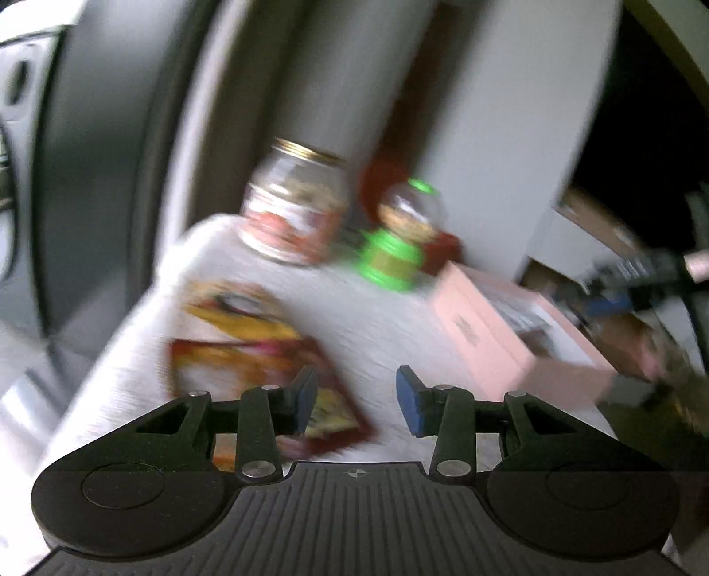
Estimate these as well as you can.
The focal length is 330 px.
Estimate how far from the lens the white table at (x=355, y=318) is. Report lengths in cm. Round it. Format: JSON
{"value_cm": 35}
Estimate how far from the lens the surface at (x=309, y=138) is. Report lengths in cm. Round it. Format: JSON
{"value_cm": 71}
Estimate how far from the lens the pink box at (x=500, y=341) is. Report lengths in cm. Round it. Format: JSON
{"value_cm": 31}
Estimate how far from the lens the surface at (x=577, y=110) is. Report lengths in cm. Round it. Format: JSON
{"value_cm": 82}
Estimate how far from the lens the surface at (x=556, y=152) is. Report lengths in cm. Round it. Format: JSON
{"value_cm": 89}
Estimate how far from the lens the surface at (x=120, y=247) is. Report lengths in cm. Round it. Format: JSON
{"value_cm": 54}
